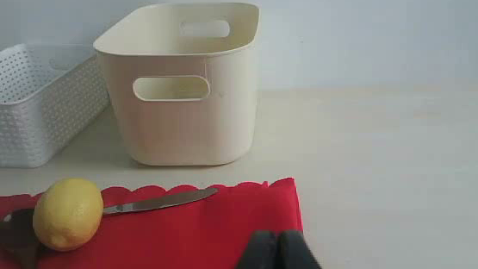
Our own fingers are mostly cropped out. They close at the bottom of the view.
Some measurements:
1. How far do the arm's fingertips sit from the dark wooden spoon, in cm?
35.3 cm.
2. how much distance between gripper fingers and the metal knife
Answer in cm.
34.1 cm.
